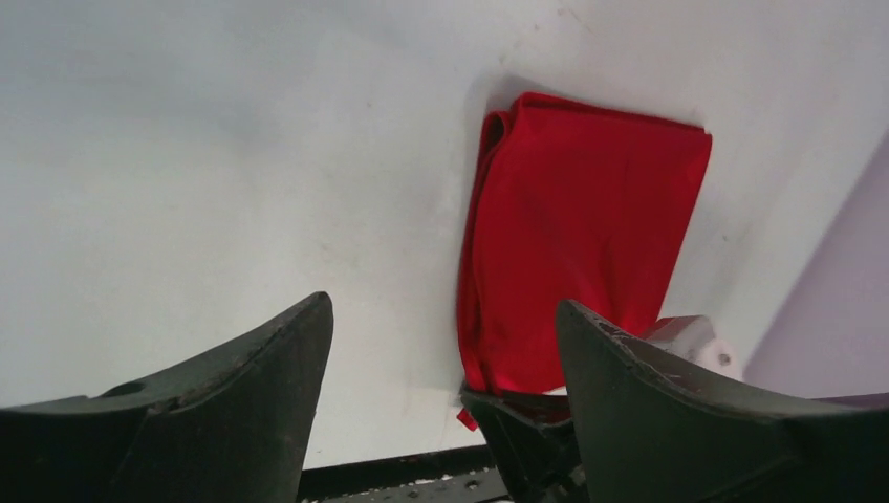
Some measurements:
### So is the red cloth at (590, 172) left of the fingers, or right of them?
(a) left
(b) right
b

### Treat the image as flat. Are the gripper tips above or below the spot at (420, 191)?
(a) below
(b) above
a

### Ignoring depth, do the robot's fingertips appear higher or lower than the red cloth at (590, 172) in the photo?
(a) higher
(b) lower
b

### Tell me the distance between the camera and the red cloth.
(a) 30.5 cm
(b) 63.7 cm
a

